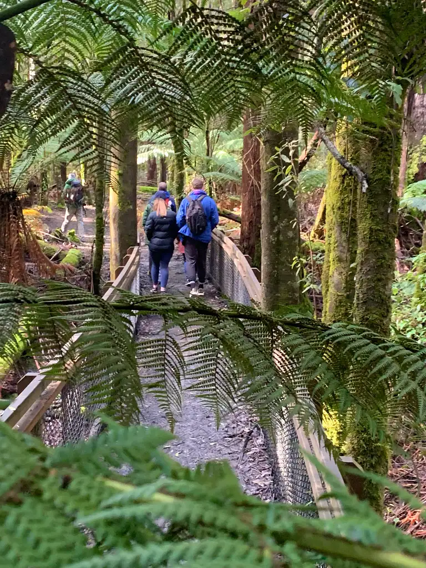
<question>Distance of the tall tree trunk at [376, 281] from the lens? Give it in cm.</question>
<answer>~369.8 cm</answer>
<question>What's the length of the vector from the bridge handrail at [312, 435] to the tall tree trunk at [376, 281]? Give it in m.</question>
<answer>~1.081 m</answer>
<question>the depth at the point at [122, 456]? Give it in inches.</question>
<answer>~63.5 in</answer>
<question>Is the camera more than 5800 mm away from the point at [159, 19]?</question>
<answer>no</answer>
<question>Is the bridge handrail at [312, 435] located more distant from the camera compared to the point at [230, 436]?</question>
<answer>no</answer>
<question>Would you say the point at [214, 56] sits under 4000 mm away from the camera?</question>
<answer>yes</answer>
